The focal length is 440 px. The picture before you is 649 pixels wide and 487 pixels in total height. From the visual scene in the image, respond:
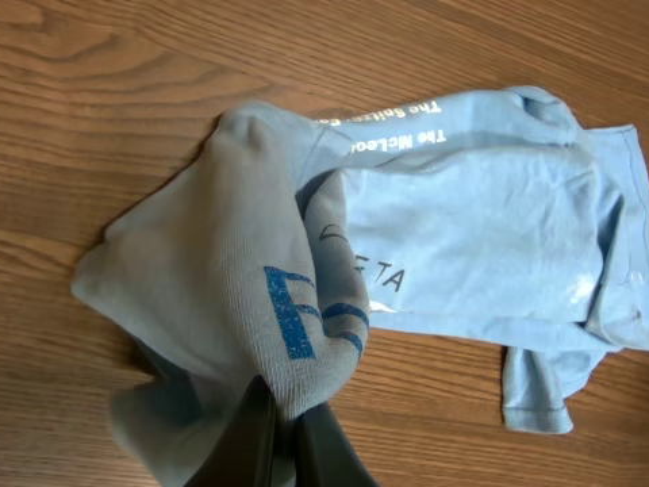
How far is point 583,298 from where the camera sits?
0.330 metres

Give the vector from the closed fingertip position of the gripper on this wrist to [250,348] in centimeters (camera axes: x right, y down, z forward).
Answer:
(-0.7, -1.1, 0.1)

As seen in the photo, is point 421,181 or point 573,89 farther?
point 573,89

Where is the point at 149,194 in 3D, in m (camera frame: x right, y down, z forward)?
(-0.102, -0.029, 0.247)

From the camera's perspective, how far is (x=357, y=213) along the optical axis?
0.273 metres

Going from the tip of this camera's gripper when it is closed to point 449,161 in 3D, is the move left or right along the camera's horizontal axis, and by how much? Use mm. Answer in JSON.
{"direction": "right", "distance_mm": 89}

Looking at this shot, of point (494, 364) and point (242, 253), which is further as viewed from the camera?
point (494, 364)

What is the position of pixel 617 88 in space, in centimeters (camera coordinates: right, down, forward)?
(23.1, -12.3, 36.6)

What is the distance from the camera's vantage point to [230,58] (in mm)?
261

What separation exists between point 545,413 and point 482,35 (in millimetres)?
276

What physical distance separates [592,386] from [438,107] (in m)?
0.258

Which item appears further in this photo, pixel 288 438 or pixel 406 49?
pixel 406 49

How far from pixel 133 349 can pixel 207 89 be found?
0.522 feet

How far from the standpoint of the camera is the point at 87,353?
238mm

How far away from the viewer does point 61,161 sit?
0.755 feet

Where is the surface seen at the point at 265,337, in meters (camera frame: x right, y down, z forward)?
(-0.013, 0.021, 0.096)

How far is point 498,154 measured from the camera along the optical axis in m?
0.301

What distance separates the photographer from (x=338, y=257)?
8.89 inches

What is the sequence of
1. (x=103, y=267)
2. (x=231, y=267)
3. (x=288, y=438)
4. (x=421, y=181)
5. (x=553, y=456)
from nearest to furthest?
(x=288, y=438), (x=231, y=267), (x=103, y=267), (x=421, y=181), (x=553, y=456)

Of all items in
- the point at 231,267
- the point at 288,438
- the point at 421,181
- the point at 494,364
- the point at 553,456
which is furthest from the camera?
the point at 553,456

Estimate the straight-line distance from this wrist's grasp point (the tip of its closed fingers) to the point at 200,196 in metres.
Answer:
0.159

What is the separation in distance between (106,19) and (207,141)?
8.7 centimetres

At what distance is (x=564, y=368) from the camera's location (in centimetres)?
34.4

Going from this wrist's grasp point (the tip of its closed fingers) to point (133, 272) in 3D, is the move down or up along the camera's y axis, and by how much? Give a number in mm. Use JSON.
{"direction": "up", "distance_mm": 20}

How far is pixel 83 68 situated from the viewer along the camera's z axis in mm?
232

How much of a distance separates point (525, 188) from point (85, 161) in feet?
0.921

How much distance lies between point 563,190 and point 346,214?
0.164 meters
